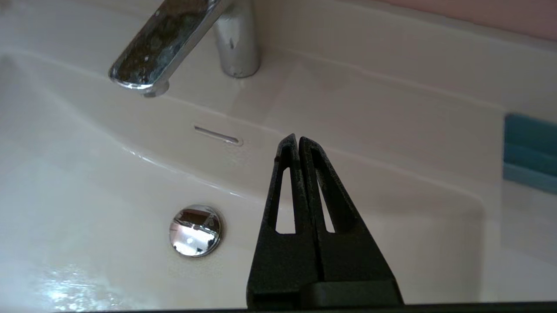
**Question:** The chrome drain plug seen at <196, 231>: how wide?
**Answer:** About 7 centimetres across.

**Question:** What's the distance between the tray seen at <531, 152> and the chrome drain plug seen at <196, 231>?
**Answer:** Approximately 41 centimetres.

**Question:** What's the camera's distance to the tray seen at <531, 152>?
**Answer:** Around 32 centimetres.

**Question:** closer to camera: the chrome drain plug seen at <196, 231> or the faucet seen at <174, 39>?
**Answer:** The faucet, by the look of it.

